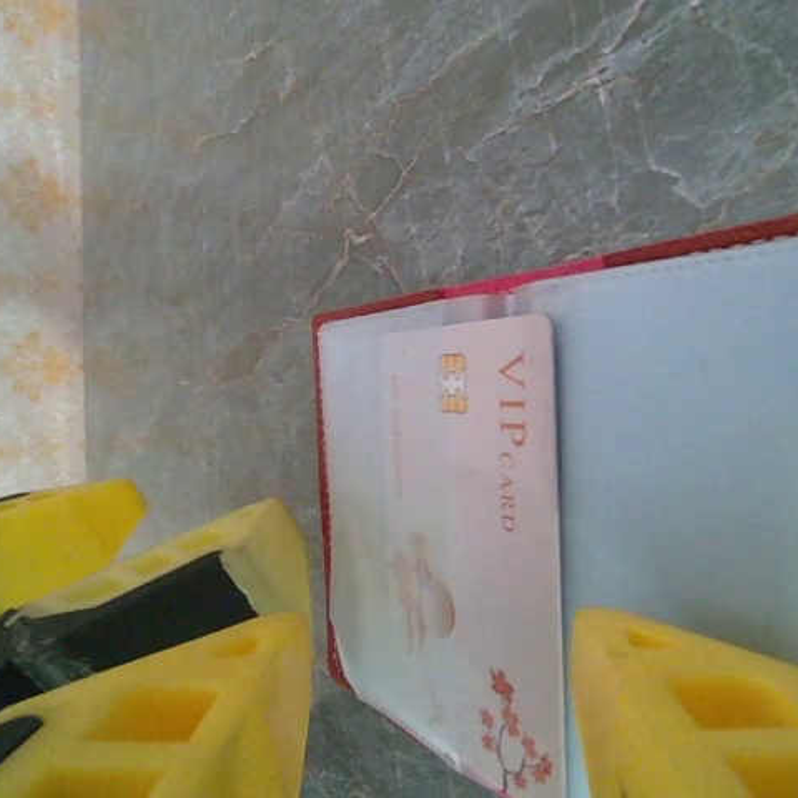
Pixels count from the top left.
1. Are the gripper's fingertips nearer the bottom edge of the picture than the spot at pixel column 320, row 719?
No.
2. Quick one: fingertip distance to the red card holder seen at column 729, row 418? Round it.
About 5 centimeters.
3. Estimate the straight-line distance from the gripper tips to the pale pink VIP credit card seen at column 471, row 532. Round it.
About 3 centimeters.
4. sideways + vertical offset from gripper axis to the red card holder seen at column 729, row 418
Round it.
Right 4 centimeters, then up 3 centimeters.
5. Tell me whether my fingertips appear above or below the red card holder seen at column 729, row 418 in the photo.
Below.
